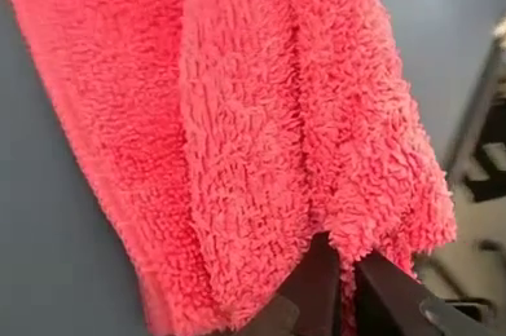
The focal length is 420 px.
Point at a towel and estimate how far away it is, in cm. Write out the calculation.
Location: (215, 56)
Endpoints: (96, 194), (407, 89)
Span in the image = √((407 − 96)² + (194 − 89)²) = 328 px
Real span ≈ 8.5 cm
Depth = focal length × real span ÷ span in the image = 420 × 8.5 ÷ 328 = 10.9 cm
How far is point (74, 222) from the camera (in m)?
0.108
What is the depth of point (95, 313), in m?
0.106
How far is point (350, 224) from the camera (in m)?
0.093
